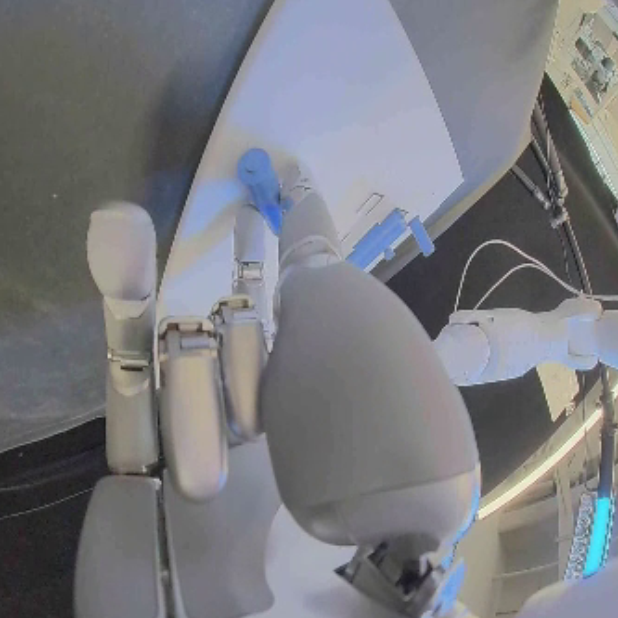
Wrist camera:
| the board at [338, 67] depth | 0.077 meters |
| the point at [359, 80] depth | 0.087 meters |
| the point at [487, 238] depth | 0.649 meters |
